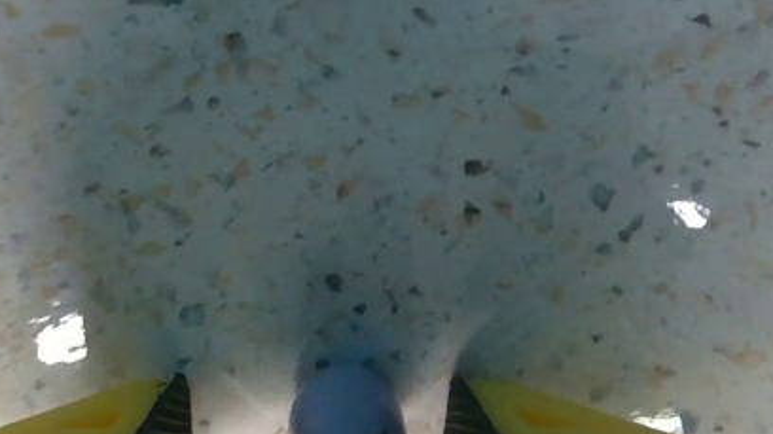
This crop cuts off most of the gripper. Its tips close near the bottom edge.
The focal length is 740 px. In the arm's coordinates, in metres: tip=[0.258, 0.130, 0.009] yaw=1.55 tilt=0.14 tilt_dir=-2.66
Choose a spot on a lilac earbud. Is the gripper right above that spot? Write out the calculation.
Lilac earbud: at (347, 429)
Where the gripper would land: (316, 417)
Offset right in the picture ≈ 0.004 m
Offset up in the picture ≈ 0.005 m
Picture right, in the arm's axes = (cos(yaw), sin(yaw)) = (cos(1.55), sin(1.55)) = (0.021, 1.000)
Picture up, in the arm's axes = (-sin(yaw), cos(yaw)) = (-1.000, 0.021)
Move = offset right × picture right + offset up × picture up = 0.004 × (0.021, 1.000) + 0.005 × (-1.000, 0.021) = (-0.005, 0.004) m
Goal = tip + move = (0.258, 0.130) + (-0.005, 0.004) = (0.253, 0.134) m
Distance to move = √((-0.005)² + 0.004²) = 0.006 m
Lined up (within 0.02 m)? 0.006 < 0.02, so yes
